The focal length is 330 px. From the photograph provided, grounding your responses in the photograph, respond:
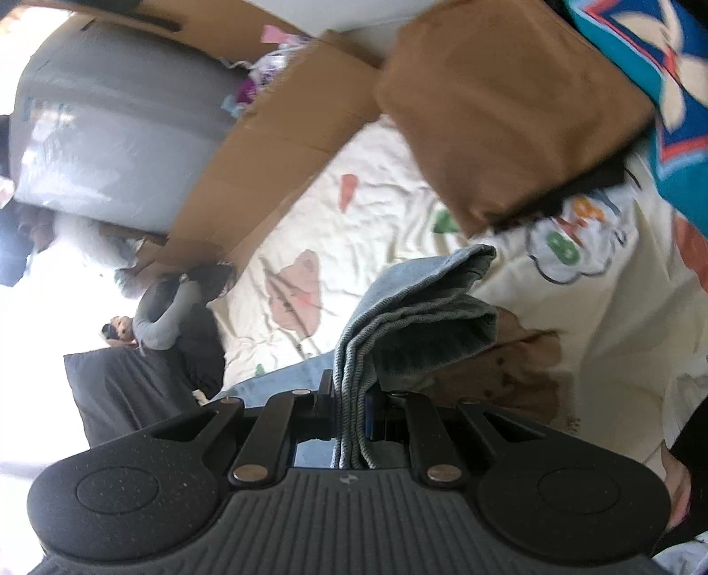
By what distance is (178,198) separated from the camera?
0.750 m

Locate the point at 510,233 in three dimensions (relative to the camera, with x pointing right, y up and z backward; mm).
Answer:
(181, 83, -356)

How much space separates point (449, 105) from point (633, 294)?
285mm

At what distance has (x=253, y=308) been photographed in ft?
2.596

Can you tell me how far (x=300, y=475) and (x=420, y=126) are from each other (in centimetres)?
37.5

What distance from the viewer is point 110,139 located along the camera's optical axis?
1.700ft

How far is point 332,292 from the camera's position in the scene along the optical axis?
0.590 m

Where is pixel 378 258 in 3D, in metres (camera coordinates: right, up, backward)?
(0.032, 0.072, -0.521)

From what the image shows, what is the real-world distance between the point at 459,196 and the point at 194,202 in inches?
27.16

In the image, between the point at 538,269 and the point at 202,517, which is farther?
the point at 538,269

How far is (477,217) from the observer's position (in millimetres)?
337

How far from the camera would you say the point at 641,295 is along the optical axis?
0.246m

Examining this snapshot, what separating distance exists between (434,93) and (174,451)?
1.308ft

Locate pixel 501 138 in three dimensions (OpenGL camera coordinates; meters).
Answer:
(0.149, 0.173, -0.290)

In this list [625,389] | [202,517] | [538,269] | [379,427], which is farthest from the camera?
[538,269]

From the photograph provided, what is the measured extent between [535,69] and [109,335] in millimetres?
1285

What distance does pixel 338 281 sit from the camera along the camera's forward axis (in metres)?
0.583

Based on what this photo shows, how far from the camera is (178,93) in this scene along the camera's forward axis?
54.6 cm

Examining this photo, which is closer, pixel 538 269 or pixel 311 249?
pixel 538 269

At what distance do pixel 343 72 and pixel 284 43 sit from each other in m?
0.170

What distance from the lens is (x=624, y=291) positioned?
0.855 feet

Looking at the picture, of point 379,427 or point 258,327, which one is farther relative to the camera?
point 258,327

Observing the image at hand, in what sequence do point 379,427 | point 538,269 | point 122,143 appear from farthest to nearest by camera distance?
1. point 122,143
2. point 538,269
3. point 379,427
